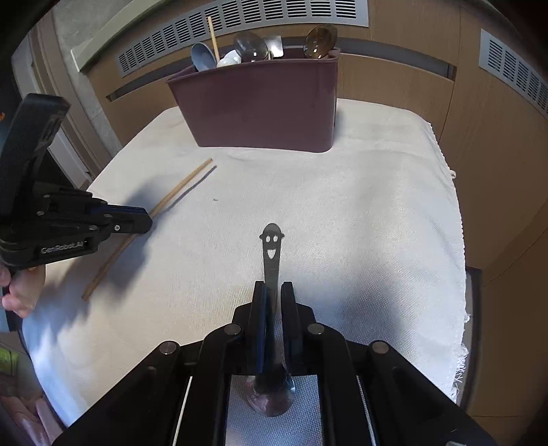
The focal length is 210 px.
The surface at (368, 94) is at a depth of 27.0 cm.
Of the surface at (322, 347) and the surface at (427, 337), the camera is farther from the surface at (427, 337).
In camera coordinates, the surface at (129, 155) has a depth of 29.9 cm.
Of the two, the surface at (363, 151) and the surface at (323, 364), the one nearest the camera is the surface at (323, 364).
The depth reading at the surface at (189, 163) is 23.5 cm.
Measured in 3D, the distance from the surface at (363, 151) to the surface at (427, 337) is 18.6 cm.
